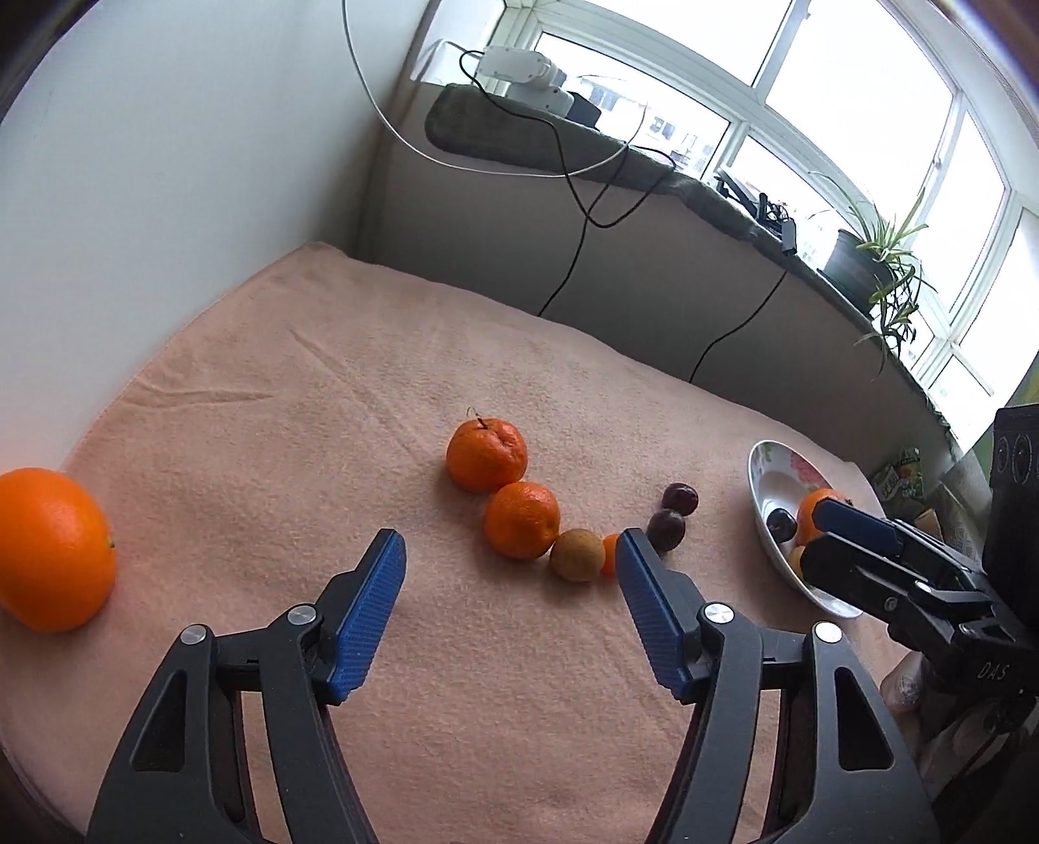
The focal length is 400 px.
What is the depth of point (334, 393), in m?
0.216
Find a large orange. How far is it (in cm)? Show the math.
Location: (485, 449)
Opposite edges: (447, 451), (527, 461)
Apparent size = sqrt((527 - 447)**2 + (461 - 451)**2) = 81 px
Real size ~ 4.0 cm
Distance from the camera = focal length * real size / apparent size = 400 * 4.0 / 81 = 19.8 cm
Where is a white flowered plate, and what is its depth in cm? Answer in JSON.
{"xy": [780, 476], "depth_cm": 30.6}
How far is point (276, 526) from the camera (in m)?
0.149
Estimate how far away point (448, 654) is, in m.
0.141
